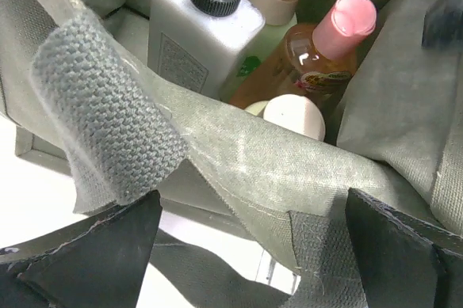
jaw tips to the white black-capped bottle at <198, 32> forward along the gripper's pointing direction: 12 cm
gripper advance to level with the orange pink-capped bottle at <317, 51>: 12 cm
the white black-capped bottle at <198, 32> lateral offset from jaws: left by 4 cm
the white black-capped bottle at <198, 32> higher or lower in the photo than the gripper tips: higher
